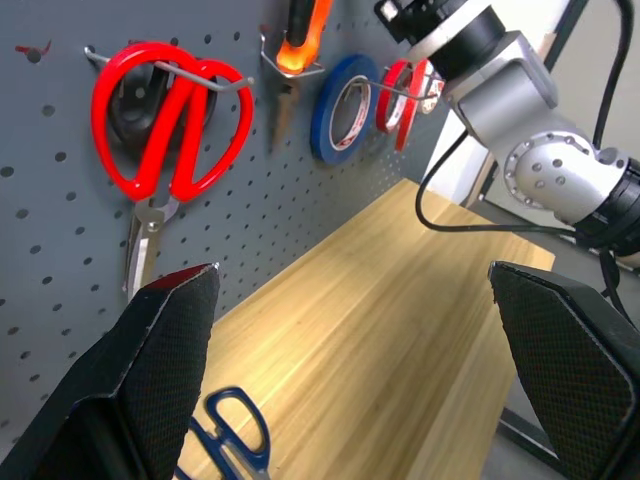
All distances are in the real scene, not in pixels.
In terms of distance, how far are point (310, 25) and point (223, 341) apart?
0.966 ft

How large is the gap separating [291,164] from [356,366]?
216mm

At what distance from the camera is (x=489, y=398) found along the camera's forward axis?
0.399 metres

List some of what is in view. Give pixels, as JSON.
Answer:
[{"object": "blue roll", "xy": [341, 106]}]

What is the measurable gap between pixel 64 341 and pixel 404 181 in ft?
1.894

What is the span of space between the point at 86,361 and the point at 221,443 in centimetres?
30.2

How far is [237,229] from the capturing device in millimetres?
378

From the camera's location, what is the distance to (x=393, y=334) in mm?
441

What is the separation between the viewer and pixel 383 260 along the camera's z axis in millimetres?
533

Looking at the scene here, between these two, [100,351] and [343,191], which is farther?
[343,191]

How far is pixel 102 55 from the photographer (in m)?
0.193

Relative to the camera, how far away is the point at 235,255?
390 mm

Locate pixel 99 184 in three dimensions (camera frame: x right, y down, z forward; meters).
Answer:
(-0.128, -0.035, 0.229)

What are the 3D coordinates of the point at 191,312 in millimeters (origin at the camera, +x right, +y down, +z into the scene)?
(-27, 15, 84)

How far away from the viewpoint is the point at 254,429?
33.9 centimetres

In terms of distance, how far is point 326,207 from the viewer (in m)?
0.516

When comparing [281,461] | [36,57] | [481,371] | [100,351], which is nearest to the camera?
[100,351]

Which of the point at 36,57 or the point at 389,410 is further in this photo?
the point at 389,410
